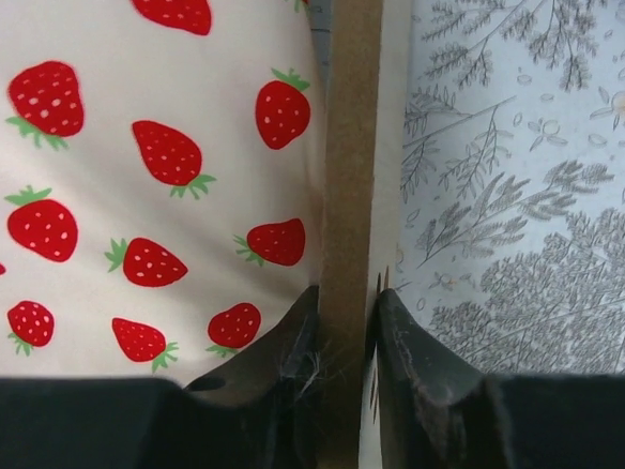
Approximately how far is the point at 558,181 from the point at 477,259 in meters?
0.059

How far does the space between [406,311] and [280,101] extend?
101 millimetres

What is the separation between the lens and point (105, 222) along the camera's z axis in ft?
0.662

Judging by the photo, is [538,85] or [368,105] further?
[538,85]

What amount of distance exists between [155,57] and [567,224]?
0.211 metres

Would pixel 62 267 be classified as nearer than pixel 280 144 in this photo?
No

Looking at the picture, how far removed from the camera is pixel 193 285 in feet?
0.651

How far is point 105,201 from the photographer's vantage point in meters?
0.199

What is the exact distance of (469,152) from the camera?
0.803ft

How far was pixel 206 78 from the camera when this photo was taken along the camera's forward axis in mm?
182

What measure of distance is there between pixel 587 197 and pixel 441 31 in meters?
0.117

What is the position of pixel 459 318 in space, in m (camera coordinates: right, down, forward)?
(0.082, 0.047, 0.252)

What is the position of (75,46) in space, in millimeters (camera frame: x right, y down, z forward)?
(-91, -73, 187)

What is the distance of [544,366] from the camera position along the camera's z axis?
0.242 metres

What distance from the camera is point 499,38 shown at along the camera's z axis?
23.7 cm

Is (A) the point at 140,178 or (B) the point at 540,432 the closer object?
(B) the point at 540,432

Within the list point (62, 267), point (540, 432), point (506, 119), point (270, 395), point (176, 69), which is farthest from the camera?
point (506, 119)

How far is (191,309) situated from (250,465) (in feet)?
0.459

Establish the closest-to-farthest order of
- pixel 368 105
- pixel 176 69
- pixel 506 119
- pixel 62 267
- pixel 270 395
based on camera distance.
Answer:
1. pixel 270 395
2. pixel 368 105
3. pixel 176 69
4. pixel 62 267
5. pixel 506 119

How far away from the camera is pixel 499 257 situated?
0.245 metres

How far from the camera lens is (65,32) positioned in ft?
0.612

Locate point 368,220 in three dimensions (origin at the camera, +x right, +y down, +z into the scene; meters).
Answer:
(0.014, -0.004, 0.113)

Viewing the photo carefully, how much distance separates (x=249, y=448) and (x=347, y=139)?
7.2 centimetres
